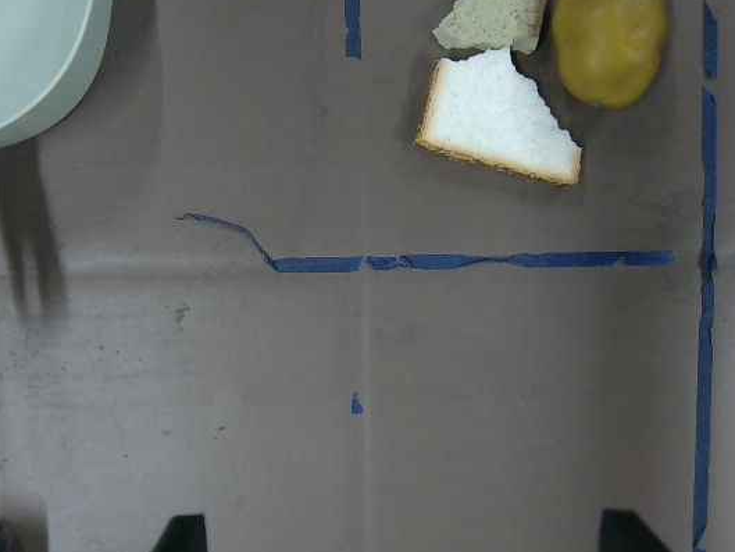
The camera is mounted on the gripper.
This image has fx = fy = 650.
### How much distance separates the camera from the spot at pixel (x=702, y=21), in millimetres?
436 mm

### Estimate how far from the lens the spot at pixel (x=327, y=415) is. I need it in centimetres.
43.7 cm

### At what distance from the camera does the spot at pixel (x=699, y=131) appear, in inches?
17.3 in

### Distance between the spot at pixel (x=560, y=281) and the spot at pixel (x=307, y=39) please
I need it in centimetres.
23.2 cm

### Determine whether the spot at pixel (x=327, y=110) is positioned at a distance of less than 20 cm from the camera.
No

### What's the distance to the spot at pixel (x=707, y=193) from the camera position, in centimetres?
44.2 cm

